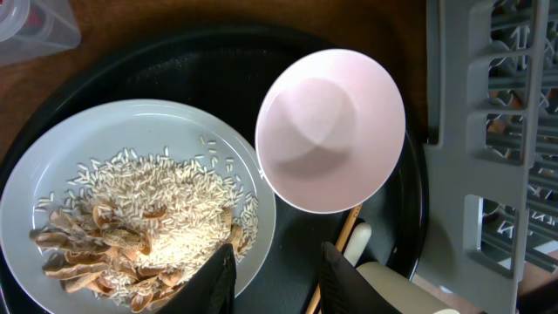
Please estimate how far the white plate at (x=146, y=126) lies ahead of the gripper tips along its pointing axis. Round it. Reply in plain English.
The approach-axis offset between the TCP and the white plate at (x=146, y=126) is 12 centimetres.
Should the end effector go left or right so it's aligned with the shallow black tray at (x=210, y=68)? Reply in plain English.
In the photo, the shallow black tray at (x=210, y=68) is found to the left of the gripper.
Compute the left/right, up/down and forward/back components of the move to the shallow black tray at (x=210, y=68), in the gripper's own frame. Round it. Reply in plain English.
Measured from the fingertips in the gripper frame, the shallow black tray at (x=210, y=68) lies 5 centimetres to the left, 4 centimetres up and 15 centimetres forward.
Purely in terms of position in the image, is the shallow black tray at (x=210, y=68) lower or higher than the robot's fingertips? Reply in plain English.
In the image, the shallow black tray at (x=210, y=68) appears higher than the robot's fingertips.
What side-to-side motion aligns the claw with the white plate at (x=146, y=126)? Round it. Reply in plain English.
The left/right displacement of the white plate at (x=146, y=126) relative to the tool tip is 10 centimetres to the left.
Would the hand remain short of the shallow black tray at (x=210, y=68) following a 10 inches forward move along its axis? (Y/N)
N.
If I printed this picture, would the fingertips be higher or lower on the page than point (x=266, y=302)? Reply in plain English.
The fingertips are higher in the picture.
